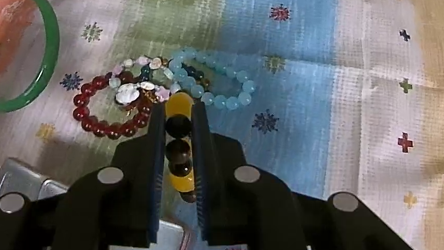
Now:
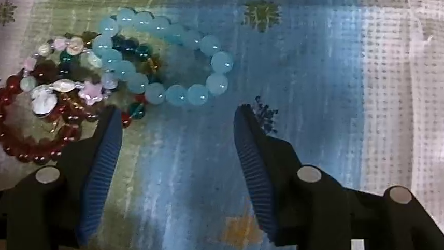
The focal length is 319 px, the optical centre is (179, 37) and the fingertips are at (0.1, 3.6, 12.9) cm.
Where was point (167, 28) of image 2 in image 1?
[217, 62]
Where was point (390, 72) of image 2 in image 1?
[348, 105]
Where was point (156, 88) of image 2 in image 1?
[208, 95]
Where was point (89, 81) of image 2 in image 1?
[163, 86]
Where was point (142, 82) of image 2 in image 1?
[200, 90]
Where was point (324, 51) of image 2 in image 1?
[309, 89]
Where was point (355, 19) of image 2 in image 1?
[330, 72]
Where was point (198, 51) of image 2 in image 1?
[235, 78]
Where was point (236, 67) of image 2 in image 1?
[256, 91]
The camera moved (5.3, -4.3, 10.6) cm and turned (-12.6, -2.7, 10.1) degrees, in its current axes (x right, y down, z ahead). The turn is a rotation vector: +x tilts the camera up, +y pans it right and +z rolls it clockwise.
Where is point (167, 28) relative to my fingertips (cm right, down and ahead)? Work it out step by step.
Same point in image 1: (217, 62)
Lens distortion: small
Without the rotation = (217, 62) rotated by (12.6, 2.7, -10.1) degrees = (230, -17)
Shift in x = 230 - 167 = 63 px
Pixels from centre = 230 - 179 = 51 px
Depth = (focal length · move right - pixels from centre · move ahead) / shift = (319 · 5.3 - 51 · 10.6) / 63 = (1690.7 - 540.6) / 63 = 1150.1 / 63 = 18.3 cm
Right of the camera = (x - centre x) · depth / focal length = (167 - 179) · 18.3 / 319 = -0.7 cm
Down from the camera = (y - centre y) · depth / focal length = (28 - 37) · 18.3 / 319 = -0.5 cm
Offset = (right, down, depth) - fingertips = (-0.7, -0.5, 18.3) - (0.1, 3.6, 12.9) = (-0.8, -4.1, 5.4) cm
Between the fingers? no
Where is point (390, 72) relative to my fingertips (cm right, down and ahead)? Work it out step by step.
Same point in image 1: (348, 105)
Lens distortion: significant, but it mostly cancels in the depth
Without the rotation = (348, 105) rotated by (12.6, 2.7, -10.1) degrees = (369, 3)
Shift in y = 3 - 72 = -69 px
Pixels from centre = 3 - 37 = -34 px
Depth = (focal length · move down - pixels from centre · move ahead) / shift = (319 · (-4.3) - (-34) · 10.6) / (-69) = (-1371.7 - (-360.4)) / (-69) = -1011.3 / (-69) = 14.7 cm
Right of the camera ≈ 11.6 cm
Down from the camera ≈ 1.9 cm
Offset = (right, down, depth) - fingertips = (11.6, 1.9, 14.7) - (0.1, 3.6, 12.9) = (11.5, -1.7, 1.8) cm
Between the fingers? no
